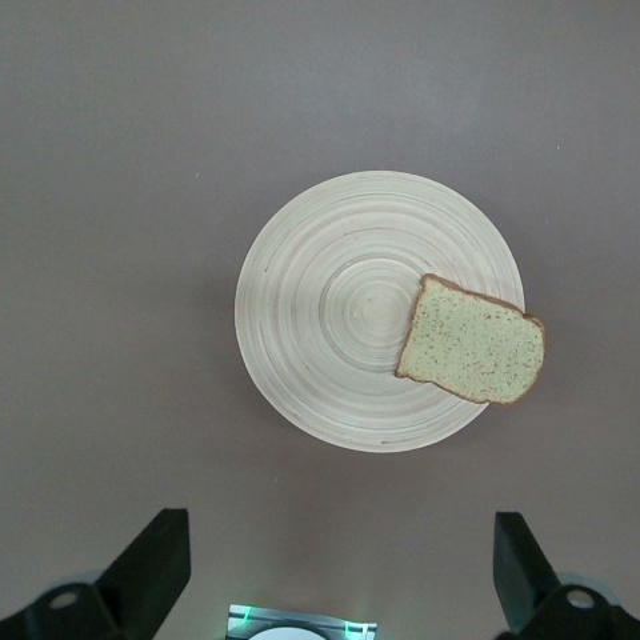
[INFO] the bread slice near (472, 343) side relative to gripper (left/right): right
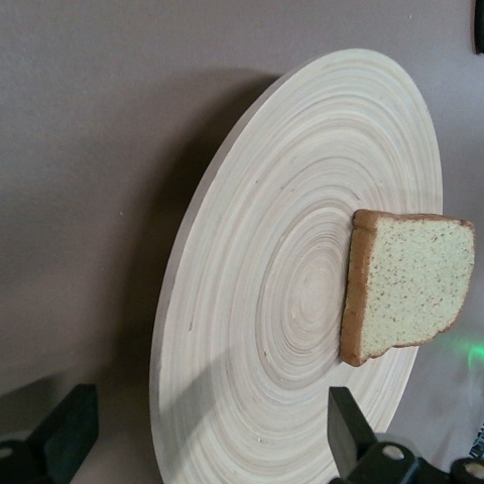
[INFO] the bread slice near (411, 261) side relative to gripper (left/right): right
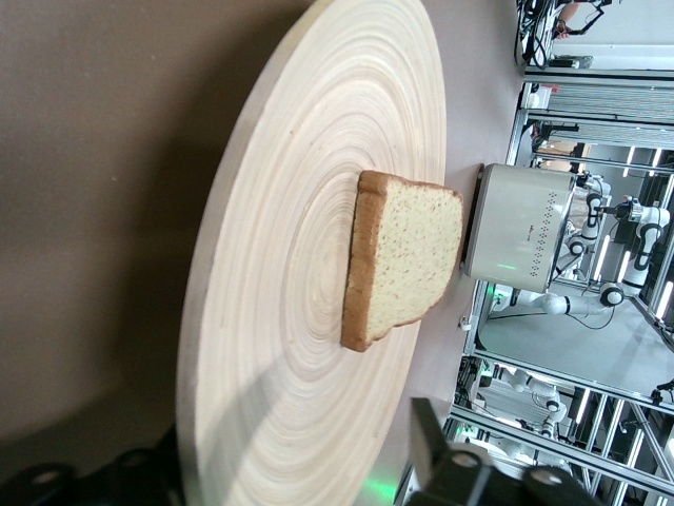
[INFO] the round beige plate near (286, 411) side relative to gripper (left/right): left
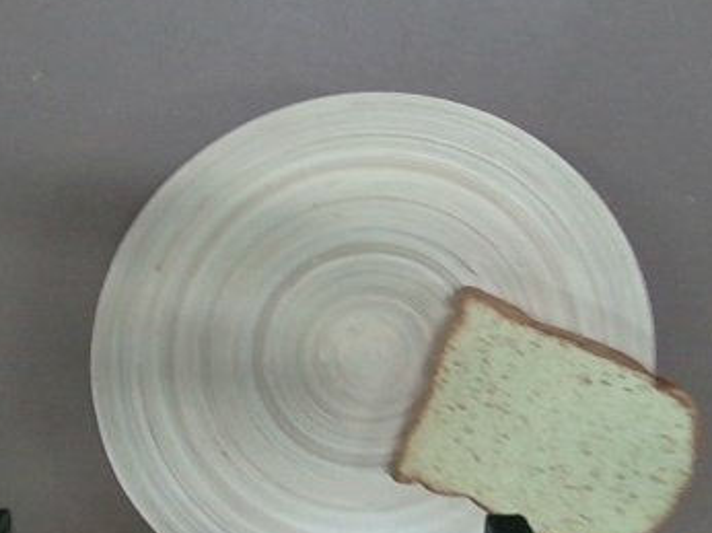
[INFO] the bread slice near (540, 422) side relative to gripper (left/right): right
